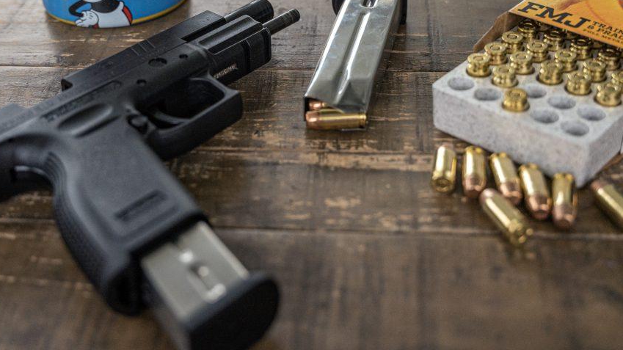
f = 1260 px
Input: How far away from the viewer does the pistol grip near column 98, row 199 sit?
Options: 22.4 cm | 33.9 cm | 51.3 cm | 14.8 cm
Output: 51.3 cm
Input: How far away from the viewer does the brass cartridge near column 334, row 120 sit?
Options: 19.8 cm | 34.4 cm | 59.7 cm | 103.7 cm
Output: 59.7 cm
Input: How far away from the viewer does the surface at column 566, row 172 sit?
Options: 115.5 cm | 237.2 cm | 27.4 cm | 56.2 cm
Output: 56.2 cm
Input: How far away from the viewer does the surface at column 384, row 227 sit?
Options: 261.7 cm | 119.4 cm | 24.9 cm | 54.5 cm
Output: 54.5 cm
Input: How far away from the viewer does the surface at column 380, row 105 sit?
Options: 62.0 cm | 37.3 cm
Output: 62.0 cm
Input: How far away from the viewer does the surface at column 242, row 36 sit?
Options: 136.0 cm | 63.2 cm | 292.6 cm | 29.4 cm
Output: 63.2 cm
